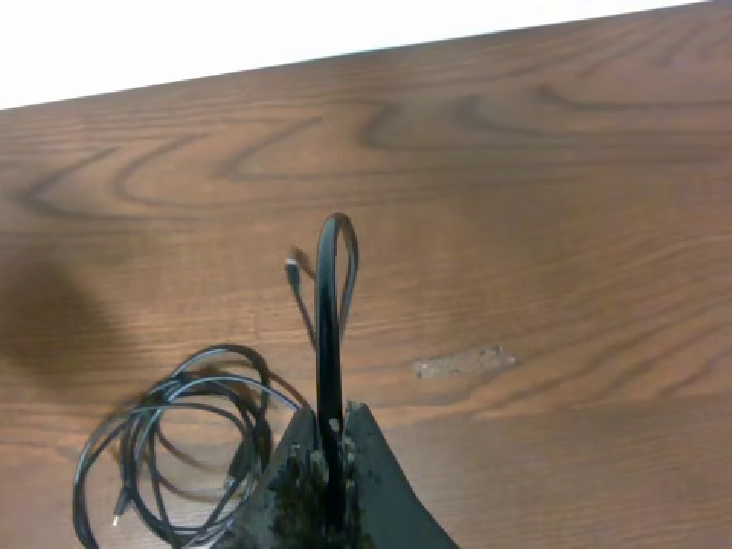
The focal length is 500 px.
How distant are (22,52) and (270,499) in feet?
1.666

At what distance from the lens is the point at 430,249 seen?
438 mm

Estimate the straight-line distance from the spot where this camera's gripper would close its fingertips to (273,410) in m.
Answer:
0.328

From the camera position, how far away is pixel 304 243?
0.440 meters

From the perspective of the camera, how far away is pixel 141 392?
0.408 meters

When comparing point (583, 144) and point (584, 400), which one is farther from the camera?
point (583, 144)

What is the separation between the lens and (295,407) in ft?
1.329

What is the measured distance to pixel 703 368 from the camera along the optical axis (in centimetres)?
41.6

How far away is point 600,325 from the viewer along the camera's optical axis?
1.390 ft

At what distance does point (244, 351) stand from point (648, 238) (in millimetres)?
357

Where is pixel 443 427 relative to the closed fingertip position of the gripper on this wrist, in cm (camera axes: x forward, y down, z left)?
(30.9, 8.8, -7.0)

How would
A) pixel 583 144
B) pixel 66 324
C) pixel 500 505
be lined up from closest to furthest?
pixel 500 505
pixel 66 324
pixel 583 144

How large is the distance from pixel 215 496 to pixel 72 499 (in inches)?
4.80

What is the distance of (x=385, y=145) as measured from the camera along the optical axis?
1.515 feet

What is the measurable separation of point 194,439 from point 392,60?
0.393 m

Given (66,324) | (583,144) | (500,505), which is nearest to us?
(500,505)

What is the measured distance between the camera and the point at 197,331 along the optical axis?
42.1 centimetres

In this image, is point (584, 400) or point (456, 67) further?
point (456, 67)

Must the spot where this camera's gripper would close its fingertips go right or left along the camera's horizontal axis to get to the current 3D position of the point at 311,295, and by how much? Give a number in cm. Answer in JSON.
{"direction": "left", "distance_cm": 3.8}

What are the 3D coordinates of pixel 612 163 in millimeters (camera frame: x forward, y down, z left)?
(457, -98, -216)

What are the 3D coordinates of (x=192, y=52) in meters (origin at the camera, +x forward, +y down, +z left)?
(0.447, -0.208, 0.162)

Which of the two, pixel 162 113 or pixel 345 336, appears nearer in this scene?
pixel 345 336

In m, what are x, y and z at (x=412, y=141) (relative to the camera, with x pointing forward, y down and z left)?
(0.463, -0.123, -0.042)

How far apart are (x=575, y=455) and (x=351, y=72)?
38.9cm

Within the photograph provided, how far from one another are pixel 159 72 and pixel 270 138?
0.130 m

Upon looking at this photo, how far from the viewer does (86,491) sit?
1.276 feet

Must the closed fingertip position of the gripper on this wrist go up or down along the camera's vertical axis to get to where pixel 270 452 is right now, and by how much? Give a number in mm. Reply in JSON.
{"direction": "down", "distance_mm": 110}
